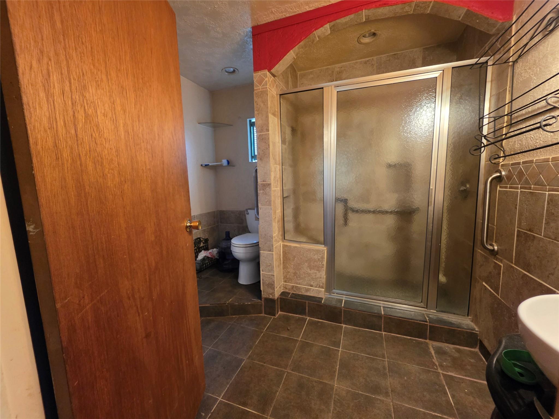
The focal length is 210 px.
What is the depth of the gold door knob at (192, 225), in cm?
108.5
